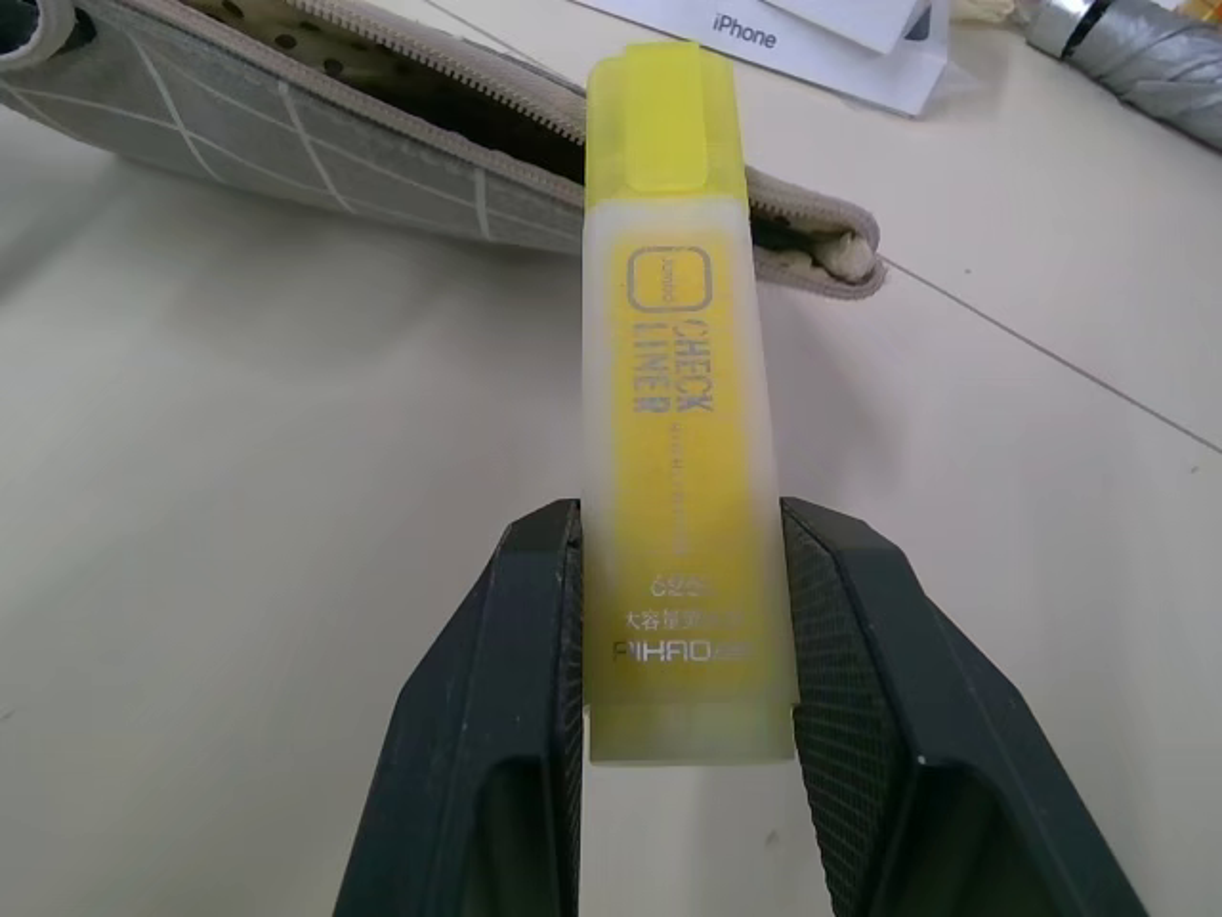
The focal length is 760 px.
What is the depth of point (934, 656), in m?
0.064
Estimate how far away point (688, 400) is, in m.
0.096
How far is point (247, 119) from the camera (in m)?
0.163
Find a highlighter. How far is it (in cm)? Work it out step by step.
Pixel: (678, 383)
Edges: (584, 407), (768, 401)
Apparent size = sqrt((768 - 584)^2 + (407 - 401)^2) = 184 px
Real size: about 2.4 cm
Depth = focal length * real size / apparent size = 760 * 2.4 / 184 = 9.9 cm
